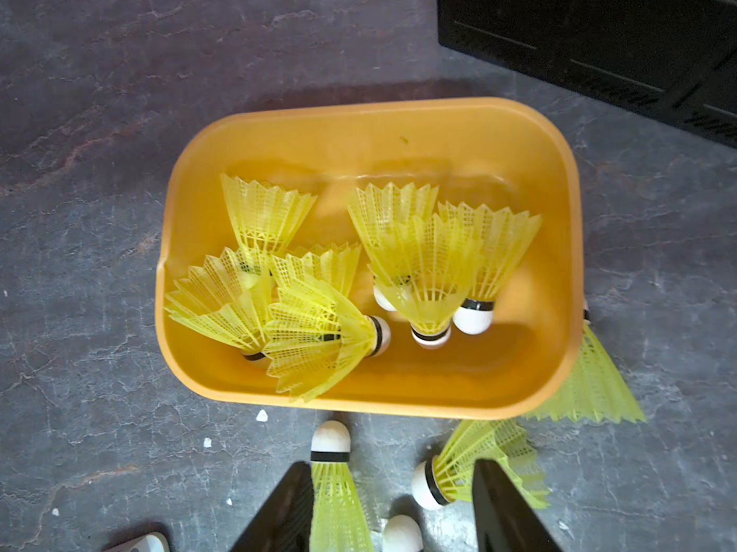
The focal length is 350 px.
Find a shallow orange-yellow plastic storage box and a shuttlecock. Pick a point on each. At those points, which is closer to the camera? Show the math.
Shallow orange-yellow plastic storage box: at (483, 147), depth: about 23.1 cm
Shuttlecock: at (483, 438), depth: about 19.7 cm
Comparison: 19.7 < 23.1
Answer: shuttlecock
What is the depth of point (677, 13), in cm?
17.8
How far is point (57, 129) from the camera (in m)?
0.328
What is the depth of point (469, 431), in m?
0.210
